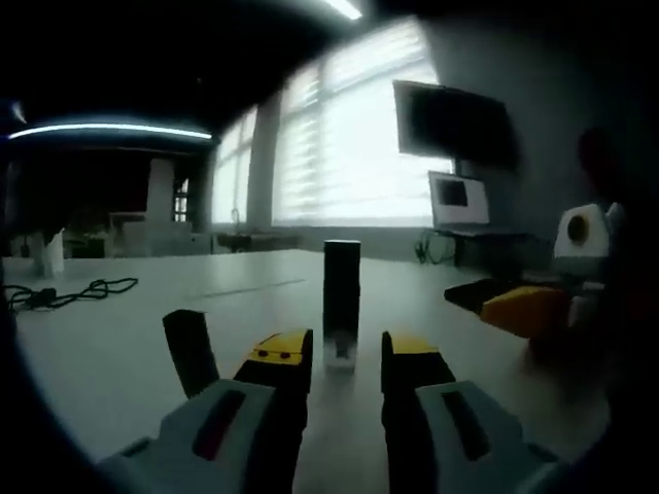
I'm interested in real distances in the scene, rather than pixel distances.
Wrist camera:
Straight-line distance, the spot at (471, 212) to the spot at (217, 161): 3894 mm.
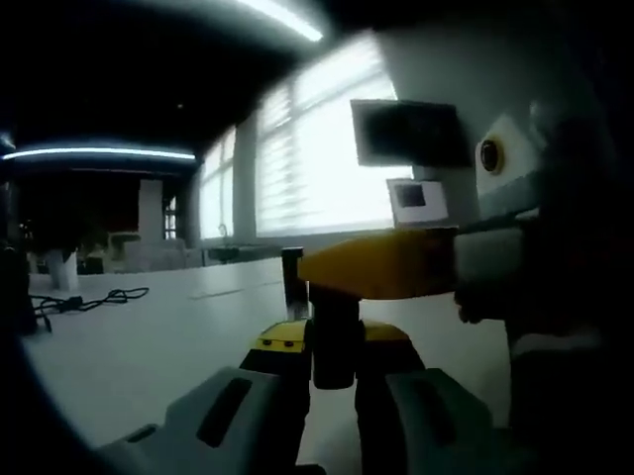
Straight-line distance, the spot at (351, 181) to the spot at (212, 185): 2770 mm.
